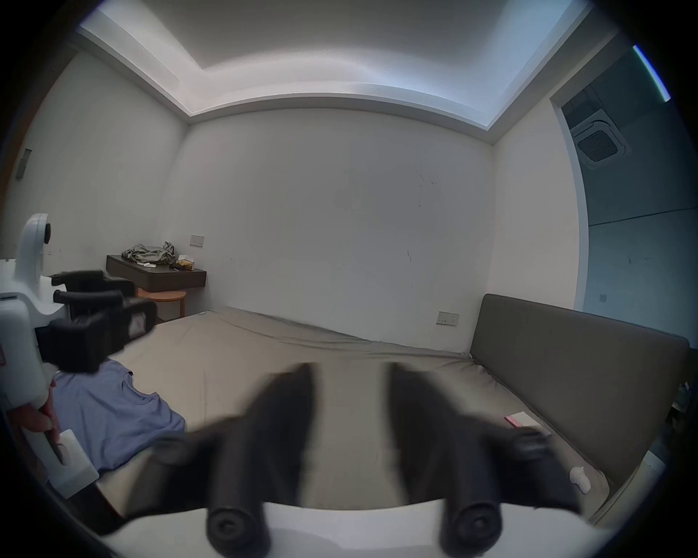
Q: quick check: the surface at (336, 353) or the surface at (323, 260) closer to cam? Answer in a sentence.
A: The surface at (336, 353) is the nearer one.
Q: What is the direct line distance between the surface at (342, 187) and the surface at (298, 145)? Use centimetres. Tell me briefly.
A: 56 centimetres
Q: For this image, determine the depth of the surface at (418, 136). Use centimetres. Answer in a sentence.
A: I'd say 139 centimetres.
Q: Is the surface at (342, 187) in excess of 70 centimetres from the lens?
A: yes
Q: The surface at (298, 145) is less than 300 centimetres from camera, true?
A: yes
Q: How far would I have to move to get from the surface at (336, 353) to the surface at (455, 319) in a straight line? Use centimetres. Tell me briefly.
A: Roughly 94 centimetres.
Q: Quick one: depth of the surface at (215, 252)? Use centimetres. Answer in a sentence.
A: That's 152 centimetres.
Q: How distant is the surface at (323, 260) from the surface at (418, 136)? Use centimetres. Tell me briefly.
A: Estimated: 130 centimetres.
